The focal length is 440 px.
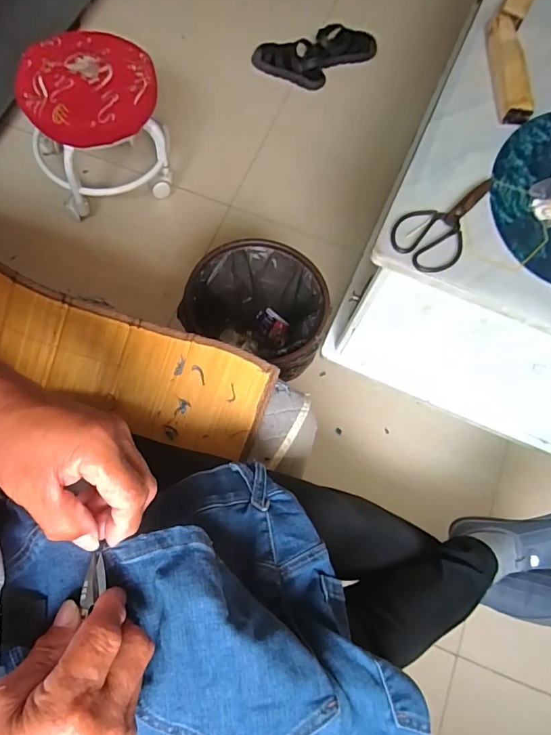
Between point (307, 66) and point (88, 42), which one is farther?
point (307, 66)

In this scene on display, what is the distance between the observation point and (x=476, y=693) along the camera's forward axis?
795 mm

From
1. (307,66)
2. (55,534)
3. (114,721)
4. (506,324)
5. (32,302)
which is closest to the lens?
(114,721)

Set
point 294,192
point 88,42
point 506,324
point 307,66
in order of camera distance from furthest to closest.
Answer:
point 307,66, point 294,192, point 88,42, point 506,324

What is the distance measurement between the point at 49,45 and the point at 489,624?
147.7 cm

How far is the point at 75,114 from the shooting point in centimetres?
96.9

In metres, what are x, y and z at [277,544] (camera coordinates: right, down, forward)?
(0.000, 0.168, 0.387)

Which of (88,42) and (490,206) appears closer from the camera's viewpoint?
(490,206)

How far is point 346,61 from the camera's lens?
150.3cm

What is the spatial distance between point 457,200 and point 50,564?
72.6 cm

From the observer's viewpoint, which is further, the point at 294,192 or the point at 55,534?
the point at 294,192

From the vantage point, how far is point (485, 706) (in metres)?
0.79

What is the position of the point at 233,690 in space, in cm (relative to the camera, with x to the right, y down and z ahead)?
(-2.9, 22.8, 26.9)

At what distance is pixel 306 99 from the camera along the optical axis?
4.699 feet

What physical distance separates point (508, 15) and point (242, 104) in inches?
27.13

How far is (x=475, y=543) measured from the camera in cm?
68.3

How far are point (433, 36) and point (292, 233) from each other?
2.668 feet

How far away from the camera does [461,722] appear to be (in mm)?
787

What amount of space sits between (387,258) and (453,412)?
0.42 meters

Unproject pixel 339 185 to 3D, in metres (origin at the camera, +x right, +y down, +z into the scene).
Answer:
(0.151, -0.445, 1.267)

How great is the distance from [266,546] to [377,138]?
1251 millimetres

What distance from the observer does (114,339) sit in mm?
525

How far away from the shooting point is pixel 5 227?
112.8cm
